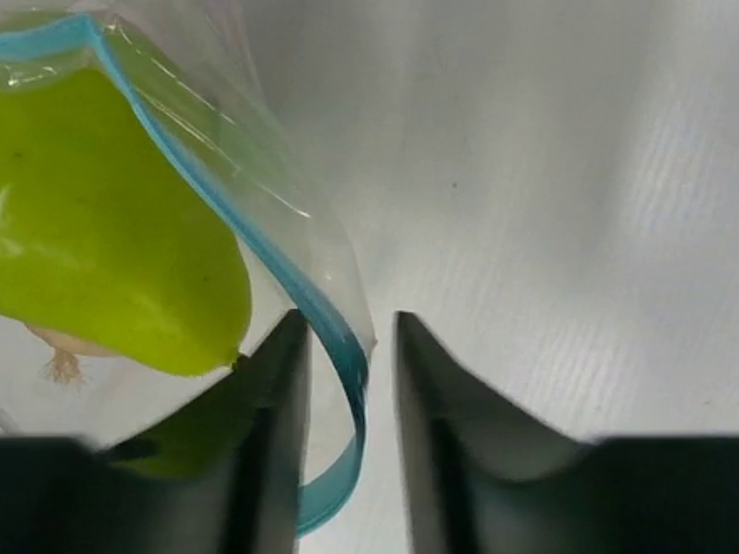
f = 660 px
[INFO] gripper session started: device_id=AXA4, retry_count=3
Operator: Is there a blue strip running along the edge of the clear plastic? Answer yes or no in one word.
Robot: Yes
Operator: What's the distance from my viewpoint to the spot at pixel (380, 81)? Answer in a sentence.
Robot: Along the camera's viewing axis, the spot at pixel (380, 81) is 246 mm out.
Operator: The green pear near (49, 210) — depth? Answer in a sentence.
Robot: Seen from the camera, the green pear near (49, 210) lies at a depth of 131 mm.
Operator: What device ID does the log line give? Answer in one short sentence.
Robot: The device ID is AXA4.
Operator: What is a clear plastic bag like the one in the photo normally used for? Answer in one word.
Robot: Storage
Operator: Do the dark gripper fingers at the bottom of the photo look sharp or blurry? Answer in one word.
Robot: Blurry
